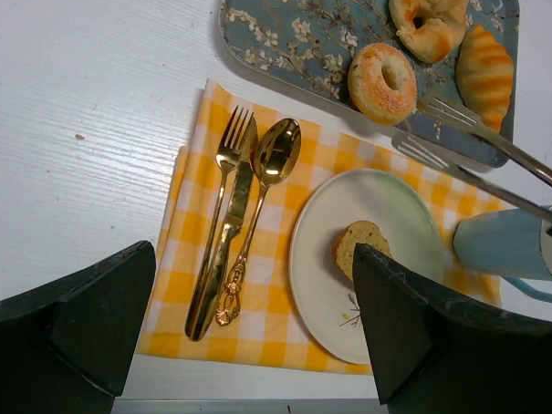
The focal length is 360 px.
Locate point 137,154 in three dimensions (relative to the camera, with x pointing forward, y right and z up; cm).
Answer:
(30.9, -12.1, 4.6)

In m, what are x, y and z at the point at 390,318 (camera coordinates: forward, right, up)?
(0.105, 0.034, -0.033)

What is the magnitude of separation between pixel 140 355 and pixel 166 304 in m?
0.048

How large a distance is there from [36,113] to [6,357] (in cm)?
27.8

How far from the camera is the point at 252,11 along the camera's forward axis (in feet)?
1.204

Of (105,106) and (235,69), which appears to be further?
(235,69)

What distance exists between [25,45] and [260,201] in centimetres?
23.5

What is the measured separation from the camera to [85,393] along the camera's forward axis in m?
0.091

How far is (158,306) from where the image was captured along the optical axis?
296 mm

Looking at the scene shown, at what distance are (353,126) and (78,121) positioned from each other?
0.934ft

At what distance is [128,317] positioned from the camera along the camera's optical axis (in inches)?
4.69

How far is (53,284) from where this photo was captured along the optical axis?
93 mm

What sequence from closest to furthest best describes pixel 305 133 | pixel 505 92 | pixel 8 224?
pixel 8 224 → pixel 305 133 → pixel 505 92

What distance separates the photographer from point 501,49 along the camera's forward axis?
1.562 ft

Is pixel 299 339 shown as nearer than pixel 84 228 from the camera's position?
No

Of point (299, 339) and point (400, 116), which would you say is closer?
point (299, 339)

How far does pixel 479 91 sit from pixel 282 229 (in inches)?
13.39

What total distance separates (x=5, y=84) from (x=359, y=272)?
30.2 centimetres

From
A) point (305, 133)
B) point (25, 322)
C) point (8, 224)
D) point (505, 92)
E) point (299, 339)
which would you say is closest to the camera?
point (25, 322)

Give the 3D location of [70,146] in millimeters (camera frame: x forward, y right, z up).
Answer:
(287, -168, 50)

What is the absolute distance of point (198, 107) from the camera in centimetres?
33.8

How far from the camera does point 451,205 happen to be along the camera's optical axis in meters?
0.470

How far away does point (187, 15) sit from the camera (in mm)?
341
